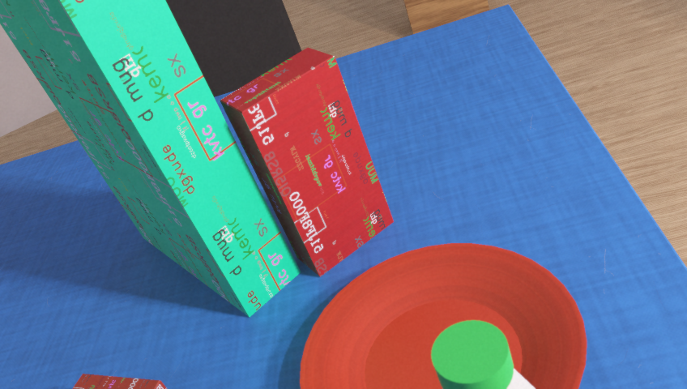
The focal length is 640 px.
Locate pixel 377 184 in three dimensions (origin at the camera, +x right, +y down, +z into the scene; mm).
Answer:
(29, -9, 542)

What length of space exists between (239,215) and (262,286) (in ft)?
0.231

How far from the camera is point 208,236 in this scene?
48.3 centimetres

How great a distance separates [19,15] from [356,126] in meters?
0.261

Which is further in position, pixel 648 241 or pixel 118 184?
pixel 118 184

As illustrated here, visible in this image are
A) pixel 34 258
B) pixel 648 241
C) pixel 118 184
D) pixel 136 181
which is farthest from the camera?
pixel 34 258

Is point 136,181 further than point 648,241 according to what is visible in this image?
Yes

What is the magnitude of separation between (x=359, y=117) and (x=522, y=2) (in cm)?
179.8

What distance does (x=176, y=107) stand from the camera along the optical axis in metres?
0.438

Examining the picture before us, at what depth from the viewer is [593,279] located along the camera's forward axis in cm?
45.1

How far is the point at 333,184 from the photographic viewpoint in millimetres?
516

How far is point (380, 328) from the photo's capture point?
0.471 metres

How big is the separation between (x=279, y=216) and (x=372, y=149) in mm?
172

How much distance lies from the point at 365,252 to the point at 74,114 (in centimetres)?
27.1

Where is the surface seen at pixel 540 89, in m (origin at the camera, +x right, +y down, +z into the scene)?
(0.202, -0.108, 0.661)

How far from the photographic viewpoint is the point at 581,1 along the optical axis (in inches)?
85.51

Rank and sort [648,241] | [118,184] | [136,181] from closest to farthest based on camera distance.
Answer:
[648,241] → [136,181] → [118,184]

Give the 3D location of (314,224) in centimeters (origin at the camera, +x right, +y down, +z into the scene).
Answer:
(-2.3, 2.4, 51.9)

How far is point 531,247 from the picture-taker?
49.4 cm

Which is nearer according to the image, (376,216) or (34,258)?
(376,216)

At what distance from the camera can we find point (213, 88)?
1.986 m

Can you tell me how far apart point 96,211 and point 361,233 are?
36.9 cm

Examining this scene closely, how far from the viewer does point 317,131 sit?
1.605 ft
